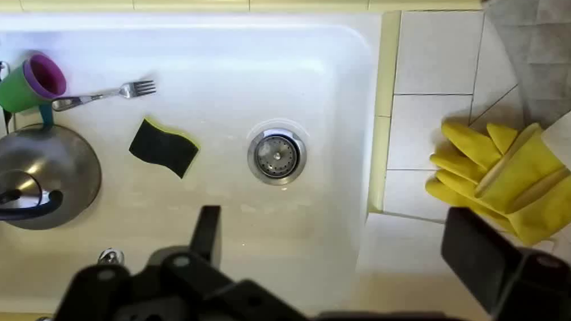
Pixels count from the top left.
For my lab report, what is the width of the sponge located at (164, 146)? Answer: Probably around 6.8 centimetres.
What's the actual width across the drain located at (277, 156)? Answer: 10.9 centimetres or so.
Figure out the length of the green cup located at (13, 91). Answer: Around 12.0 centimetres long.
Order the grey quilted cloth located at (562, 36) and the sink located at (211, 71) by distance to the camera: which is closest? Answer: The grey quilted cloth, by the look of it.
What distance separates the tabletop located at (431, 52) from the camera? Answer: Roughly 56.7 centimetres from the viewpoint.
